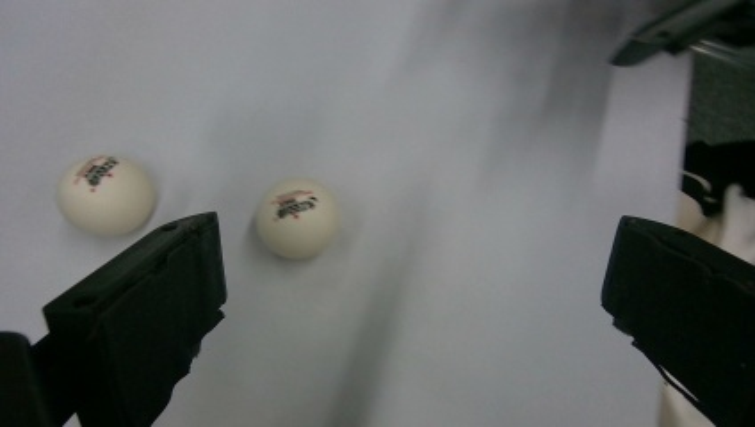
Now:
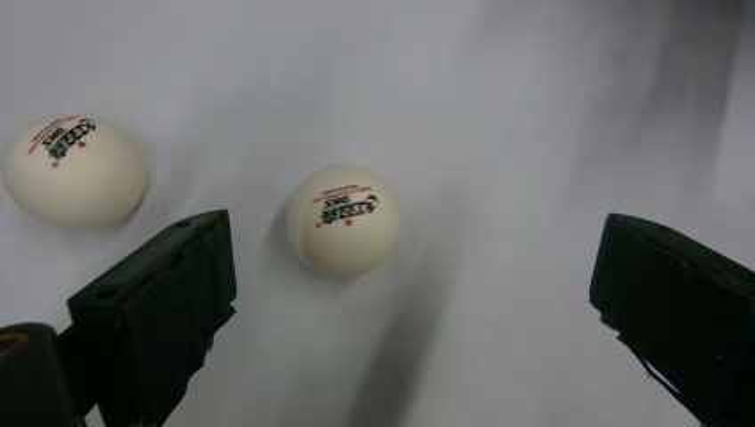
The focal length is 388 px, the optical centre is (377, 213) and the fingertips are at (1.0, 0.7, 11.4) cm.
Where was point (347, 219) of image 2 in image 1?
[295, 215]
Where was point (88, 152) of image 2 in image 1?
[114, 180]
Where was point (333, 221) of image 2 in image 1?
[285, 216]
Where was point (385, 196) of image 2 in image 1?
[325, 197]
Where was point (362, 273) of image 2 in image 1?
[314, 257]
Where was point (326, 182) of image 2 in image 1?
[281, 189]
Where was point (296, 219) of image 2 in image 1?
[262, 218]
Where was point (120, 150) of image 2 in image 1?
[136, 178]
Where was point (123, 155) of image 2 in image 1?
[138, 182]
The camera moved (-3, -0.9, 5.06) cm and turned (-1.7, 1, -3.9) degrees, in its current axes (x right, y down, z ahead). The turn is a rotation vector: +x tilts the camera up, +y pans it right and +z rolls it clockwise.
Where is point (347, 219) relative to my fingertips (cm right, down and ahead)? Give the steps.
In image 1: (295, 215)
Lens distortion: small
With the camera's turn undone = (295, 215) rotated by (1.7, -1, 3.9) degrees = (288, 198)
Disparity in x = 288 − 347 = -59 px
Pixels from centre = 288 − 377 = -89 px
Depth = (focal length × move right − pixels from centre × move ahead) ÷ disparity = (388 × (-3) − (-89) × 5.06) ÷ (-59) = (-1164 − (-450.34)) ÷ (-59) = -713.66 ÷ (-59) = 12.1 cm
Right of the camera = (x − centre x) × depth ÷ focal length = (347 − 377) × 12.1 ÷ 388 = -0.9 cm
Down from the camera = (y − centre y) × depth ÷ focal length = (219 − 213) × 12.1 ÷ 388 = 0.2 cm
From the fingertips = (right, down, depth) − fingertips = (-0.9, 0.2, 12.1) − (1.0, 0.7, 11.4) = (-1.9, -0.5, 0.7) cm
Would the fingertips close on that exact spot? maybe
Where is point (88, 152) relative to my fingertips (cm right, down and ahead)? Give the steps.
In image 1: (114, 180)
Lens distortion: small
With the camera's turn undone = (114, 180) rotated by (1.7, -1, 3.9) degrees = (106, 150)
Disparity in x = 106 − 88 = 18 px
Pixels from centre = 106 − 377 = -271 px
Depth = (focal length × move right − pixels from centre × move ahead) ÷ disparity = (388 × (-3) − (-271) × 5.06) ÷ 18 = (-1164 − (-1371.26)) ÷ 18 = 207.26 ÷ 18 = 11.5 cm
Right of the camera = (x − centre x) × depth ÷ focal length = (88 − 377) × 11.5 ÷ 388 = -8.6 cm
Down from the camera = (y − centre y) × depth ÷ focal length = (152 − 213) × 11.5 ÷ 388 = -1.8 cm
From the fingertips = (right, down, depth) − fingertips = (-8.6, -1.8, 11.5) − (1.0, 0.7, 11.4) = (-9.6, -2.5, 0.1) cm
Would the fingertips close on that exact spot? no
